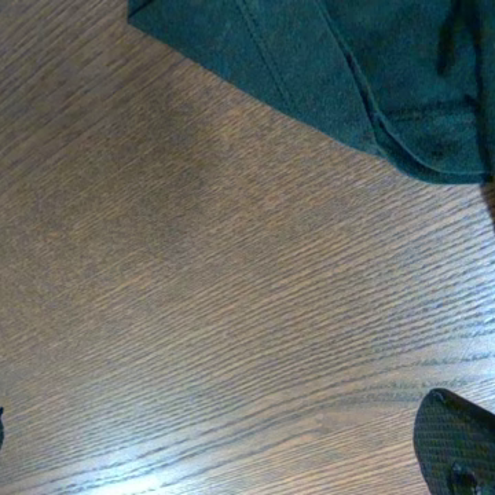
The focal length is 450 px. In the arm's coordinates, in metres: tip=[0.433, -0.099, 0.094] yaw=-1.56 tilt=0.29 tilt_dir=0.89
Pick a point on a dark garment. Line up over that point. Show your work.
Dark garment: at (481, 90)
Spot straight below the gripper: (263, 272)
Gap right in the picture ≈ 0.073 m
Gap up in the picture ≈ 0.072 m
Picture right, in the arm's axes = (cos(yaw), sin(yaw)) = (cos(-1.56), sin(-1.56)) = (0.011, -1.000)
Picture up, in the arm's axes = (-sin(yaw), cos(yaw)) = (1.000, 0.011)
Move = gap right * picture right + gap up * picture up = 0.073 * (0.011, -1.000) + 0.072 * (1.000, 0.011) = (0.073, -0.072) m
New position = tip + move = (0.433, -0.099) + (0.073, -0.072) = (0.506, -0.171) m
Distance to move = sqrt(0.073^2 + (-0.072)^2) = 0.103 m
Lined up before the move (within 0.02 m)? 0.103 >= 0.02, so no
